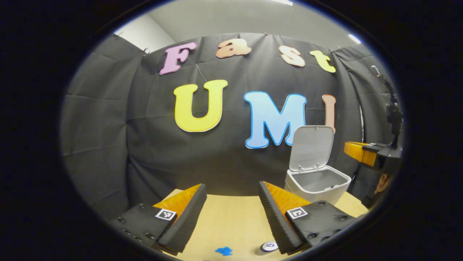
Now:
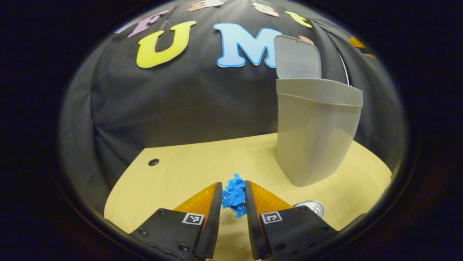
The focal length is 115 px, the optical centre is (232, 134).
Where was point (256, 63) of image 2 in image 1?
[277, 143]
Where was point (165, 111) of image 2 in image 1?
[199, 172]
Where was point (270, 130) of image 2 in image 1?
hidden
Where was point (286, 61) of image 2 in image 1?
[299, 154]
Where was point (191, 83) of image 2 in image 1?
[223, 156]
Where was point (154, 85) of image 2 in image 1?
[192, 150]
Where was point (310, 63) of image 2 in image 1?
[320, 149]
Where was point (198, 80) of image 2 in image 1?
[228, 155]
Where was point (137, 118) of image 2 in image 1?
[174, 170]
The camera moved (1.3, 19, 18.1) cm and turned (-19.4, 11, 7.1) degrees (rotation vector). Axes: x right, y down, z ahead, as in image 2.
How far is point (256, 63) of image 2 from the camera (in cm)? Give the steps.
Match in image 1: (277, 143)
Lens distortion: too large to triangulate
Depth ≈ 42.9 cm
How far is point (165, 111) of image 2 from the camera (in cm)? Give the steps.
Match in image 1: (199, 172)
Lens distortion: too large to triangulate
Depth ≈ 47.1 cm
